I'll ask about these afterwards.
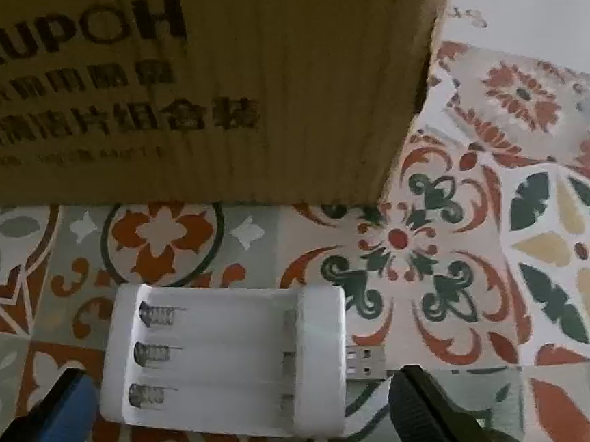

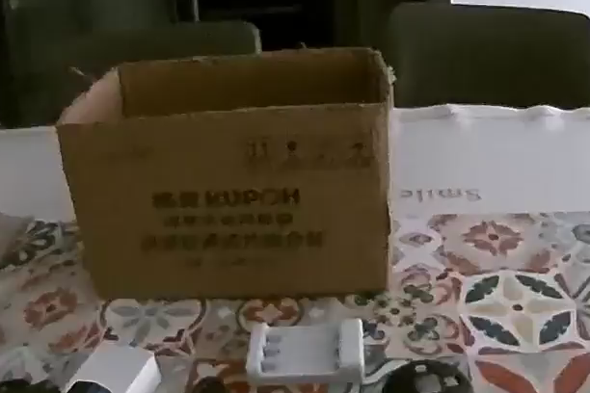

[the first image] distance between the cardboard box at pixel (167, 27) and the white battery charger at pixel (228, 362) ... 0.096m
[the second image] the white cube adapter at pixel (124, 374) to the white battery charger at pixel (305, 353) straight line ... 0.116m
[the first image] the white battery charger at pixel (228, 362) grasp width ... 0.046m
